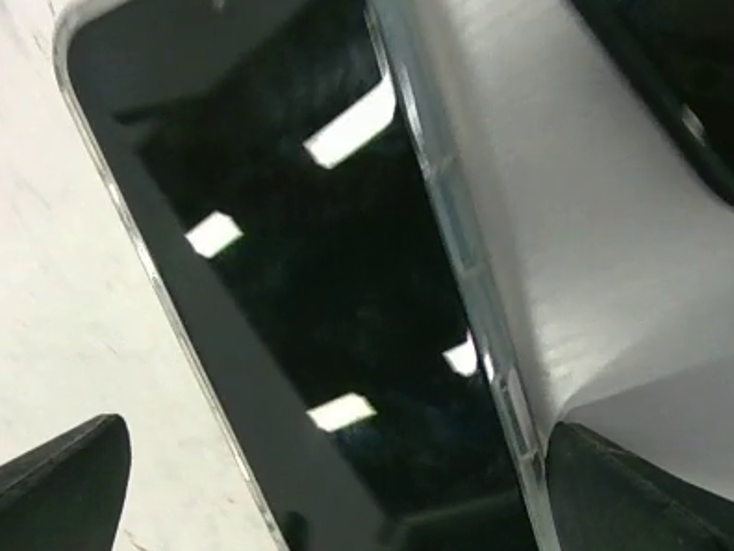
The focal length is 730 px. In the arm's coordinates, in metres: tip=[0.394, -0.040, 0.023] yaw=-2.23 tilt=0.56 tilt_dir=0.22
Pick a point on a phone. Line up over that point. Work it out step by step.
Phone: pixel (247, 101)
Where the gripper would land: (360, 408)
Error right in the image: about -0.022 m
Error up in the image: about 0.063 m
Image right, in the arm's axes = (cos(yaw), sin(yaw)) = (cos(-2.23), sin(-2.23)) = (-0.612, -0.790)
Image up, in the arm's axes = (-sin(yaw), cos(yaw)) = (0.790, -0.612)
Move = error right * image right + error up * image up = -0.022 * (-0.612, -0.790) + 0.063 * (0.790, -0.612) = (0.063, -0.021) m
Target = tip + move = (0.394, -0.040) + (0.063, -0.021) = (0.457, -0.061) m
Distance to move = sqrt(0.063^2 + (-0.021)^2) = 0.066 m
Already lined up (within 0.02 m)? 0.066 >= 0.02, so no
